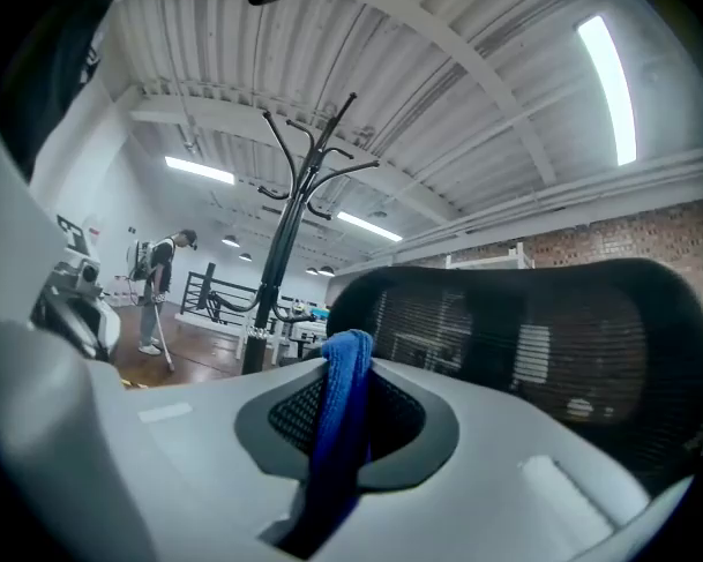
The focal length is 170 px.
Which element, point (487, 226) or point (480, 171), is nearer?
point (480, 171)

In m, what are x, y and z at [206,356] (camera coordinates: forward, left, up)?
(1.892, 1.985, -1.047)

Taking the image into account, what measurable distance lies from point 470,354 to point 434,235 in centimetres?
325.8

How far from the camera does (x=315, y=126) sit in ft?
5.298

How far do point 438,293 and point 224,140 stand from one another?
3.361 m

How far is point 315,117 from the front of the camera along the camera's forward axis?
4.868 ft

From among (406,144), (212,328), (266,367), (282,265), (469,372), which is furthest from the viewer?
(212,328)

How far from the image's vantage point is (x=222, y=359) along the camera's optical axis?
1980 mm

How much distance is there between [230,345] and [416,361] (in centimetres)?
331.9

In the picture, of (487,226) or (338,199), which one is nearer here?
(487,226)

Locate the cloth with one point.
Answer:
[339, 441]

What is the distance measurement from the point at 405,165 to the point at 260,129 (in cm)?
185.9

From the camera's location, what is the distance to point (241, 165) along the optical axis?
7.981 feet

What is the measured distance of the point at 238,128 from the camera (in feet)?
4.497

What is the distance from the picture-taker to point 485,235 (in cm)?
229.0

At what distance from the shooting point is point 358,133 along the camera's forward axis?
1.639 m

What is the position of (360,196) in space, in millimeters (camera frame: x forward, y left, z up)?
(2889, -163, 1495)

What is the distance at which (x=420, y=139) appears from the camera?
1525mm
